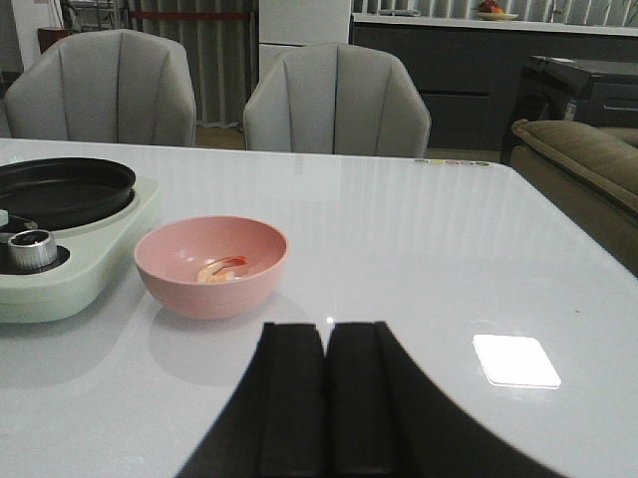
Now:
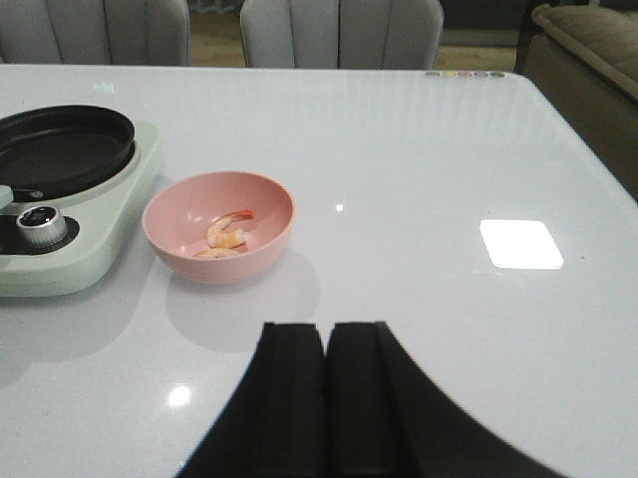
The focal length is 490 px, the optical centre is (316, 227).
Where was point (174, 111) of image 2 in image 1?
[175, 179]
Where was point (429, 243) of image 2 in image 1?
[421, 294]
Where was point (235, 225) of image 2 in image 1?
[227, 269]
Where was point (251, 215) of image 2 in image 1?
[244, 260]
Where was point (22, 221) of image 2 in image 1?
[13, 241]
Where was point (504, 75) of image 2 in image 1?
[490, 164]
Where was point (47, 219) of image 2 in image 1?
[38, 242]
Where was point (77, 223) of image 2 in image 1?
[68, 251]
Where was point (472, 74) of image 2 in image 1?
[458, 163]
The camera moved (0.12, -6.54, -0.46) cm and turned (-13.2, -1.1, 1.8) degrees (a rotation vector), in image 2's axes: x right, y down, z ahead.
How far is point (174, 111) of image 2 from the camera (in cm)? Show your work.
Same point in image 1: (175, 179)
Lens distortion: small
Corrected for the turn = (175, 179) rotated by (13.2, 1.1, -1.8) degrees = (175, 66)
Shift in y = 66 - 111 = -45 px
Pixels from centre = 66 - 227 = -161 px
Depth = (focal length * move down - pixels from centre * move ahead) / shift = (490 * (-6.54) - (-161) * (-0.46)) / (-45) = (-3204.6 - 74.06) / (-45) = -3278.66 / (-45) = 72.9 cm
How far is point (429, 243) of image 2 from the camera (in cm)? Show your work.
Same point in image 1: (421, 294)
Lens distortion: small
Corrected for the turn = (421, 294) rotated by (13.2, 1.1, -1.8) degrees = (431, 177)
Shift in y = 177 - 243 = -66 px
Pixels from centre = 177 - 227 = -50 px
Depth = (focal length * move down - pixels from centre * move ahead) / shift = (490 * (-6.54) - (-50) * (-0.46)) / (-66) = (-3204.6 - 23) / (-66) = -3227.6 / (-66) = 48.9 cm
